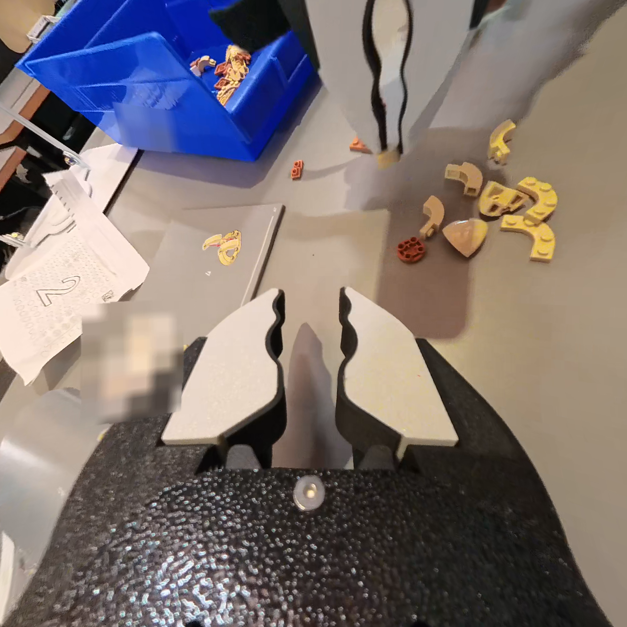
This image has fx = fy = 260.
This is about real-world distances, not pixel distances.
<question>Measure how far the spot at [399, 147] and the spot at [59, 155] are from each other.</question>
<answer>About 90.0 in.</answer>
<question>Looking at this photo, is the spot at [427, 151] farther from the camera than the spot at [399, 147]?</question>
<answer>Yes.</answer>
<question>What's the z-distance of the spot at [2, 200] from the camera?</question>
<answer>About 45.0 in.</answer>
<question>How far away does the spot at [110, 90] sit from the point where this was shot?</question>
<answer>About 9.4 in.</answer>
